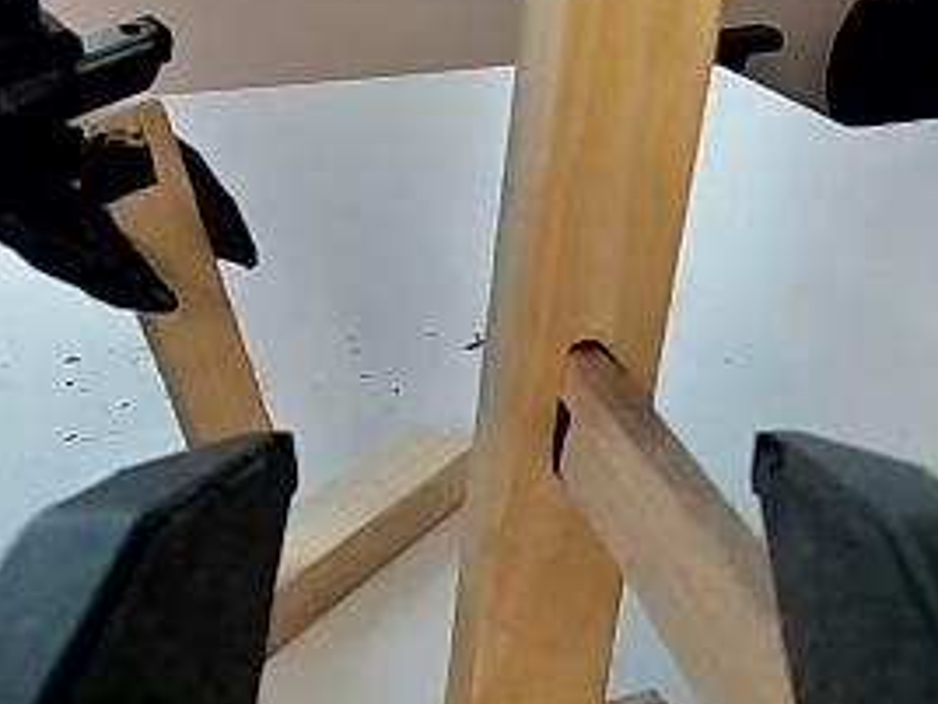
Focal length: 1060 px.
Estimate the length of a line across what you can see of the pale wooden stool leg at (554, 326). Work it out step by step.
Physical size ≈ 3.5 cm
Edge pixels: (492, 317), (658, 343)
Size in the image = √((658 − 492)² + (343 − 317)²) = 168 px
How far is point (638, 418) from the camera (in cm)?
20.1
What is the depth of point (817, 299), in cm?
54.8
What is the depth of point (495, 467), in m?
0.226
